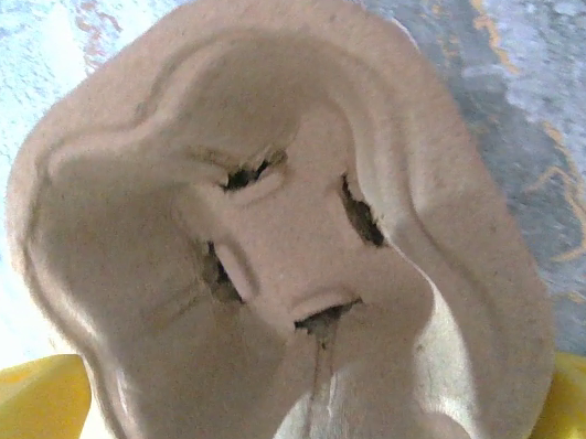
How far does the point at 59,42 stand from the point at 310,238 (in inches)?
5.31

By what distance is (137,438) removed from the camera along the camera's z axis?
0.10 metres

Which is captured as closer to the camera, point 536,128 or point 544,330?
point 544,330

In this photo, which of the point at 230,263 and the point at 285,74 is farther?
the point at 230,263

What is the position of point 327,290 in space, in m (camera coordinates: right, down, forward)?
(0.009, 0.020, 0.119)

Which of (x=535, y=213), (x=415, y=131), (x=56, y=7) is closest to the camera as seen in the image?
(x=415, y=131)

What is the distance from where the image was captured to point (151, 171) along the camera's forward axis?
0.325 ft

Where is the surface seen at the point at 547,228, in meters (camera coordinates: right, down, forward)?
(0.080, 0.003, 0.134)

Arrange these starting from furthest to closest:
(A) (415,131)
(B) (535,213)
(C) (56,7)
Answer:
1. (C) (56,7)
2. (B) (535,213)
3. (A) (415,131)

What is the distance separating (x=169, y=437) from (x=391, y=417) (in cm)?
5.1

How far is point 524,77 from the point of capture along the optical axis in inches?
4.97

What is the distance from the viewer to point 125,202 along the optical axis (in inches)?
4.20

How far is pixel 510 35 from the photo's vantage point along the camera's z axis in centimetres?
12.5

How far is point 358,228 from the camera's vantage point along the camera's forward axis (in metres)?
0.12

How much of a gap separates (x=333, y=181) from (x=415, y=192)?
4.4 centimetres

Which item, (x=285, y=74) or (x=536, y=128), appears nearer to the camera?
(x=285, y=74)

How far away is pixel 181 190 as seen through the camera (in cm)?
11.7

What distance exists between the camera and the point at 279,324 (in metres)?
0.12

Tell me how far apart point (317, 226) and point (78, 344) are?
6.4cm

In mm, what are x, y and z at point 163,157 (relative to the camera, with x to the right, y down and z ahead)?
(-28, -14, 93)

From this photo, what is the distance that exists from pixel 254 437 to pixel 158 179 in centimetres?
6.5

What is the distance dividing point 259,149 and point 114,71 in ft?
0.13

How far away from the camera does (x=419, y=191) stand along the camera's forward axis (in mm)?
71
